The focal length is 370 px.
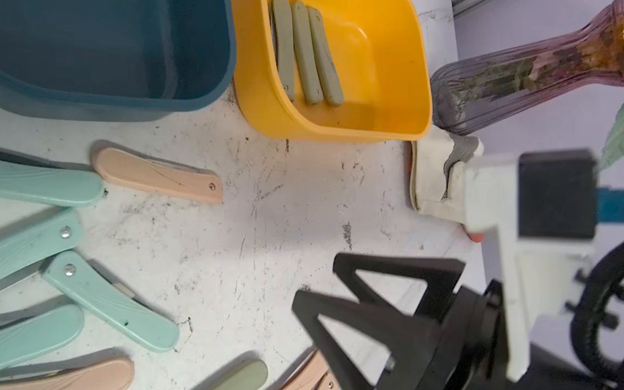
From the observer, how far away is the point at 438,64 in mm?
647

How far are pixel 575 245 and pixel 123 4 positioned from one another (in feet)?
0.98

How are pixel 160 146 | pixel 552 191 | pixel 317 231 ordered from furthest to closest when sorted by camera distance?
pixel 317 231 → pixel 160 146 → pixel 552 191

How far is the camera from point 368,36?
1.565ft

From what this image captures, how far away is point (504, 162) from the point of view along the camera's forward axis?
172mm

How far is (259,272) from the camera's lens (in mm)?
317

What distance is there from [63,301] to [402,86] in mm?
410

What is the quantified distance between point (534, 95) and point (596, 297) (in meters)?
0.42

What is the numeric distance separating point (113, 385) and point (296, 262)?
0.18 meters

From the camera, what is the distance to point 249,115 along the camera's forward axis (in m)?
0.31

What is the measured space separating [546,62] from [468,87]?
90 millimetres

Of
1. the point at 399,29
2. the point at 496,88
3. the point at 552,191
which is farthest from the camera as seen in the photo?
the point at 496,88

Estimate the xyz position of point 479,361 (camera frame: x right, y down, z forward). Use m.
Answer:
(0.073, 0.071, 0.177)

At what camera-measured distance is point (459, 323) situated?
0.19 metres

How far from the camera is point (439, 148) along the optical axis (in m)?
0.55

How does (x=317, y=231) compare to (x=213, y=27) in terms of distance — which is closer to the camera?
(x=213, y=27)

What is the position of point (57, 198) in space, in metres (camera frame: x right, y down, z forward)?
(-0.154, 0.002, 0.204)

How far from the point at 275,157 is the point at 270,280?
108 millimetres

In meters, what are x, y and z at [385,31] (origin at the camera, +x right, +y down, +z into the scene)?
(0.082, -0.180, 0.465)

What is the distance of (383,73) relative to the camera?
0.48 m

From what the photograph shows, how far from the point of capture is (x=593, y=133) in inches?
24.95

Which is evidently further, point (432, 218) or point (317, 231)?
point (432, 218)

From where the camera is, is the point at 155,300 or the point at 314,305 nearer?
the point at 314,305
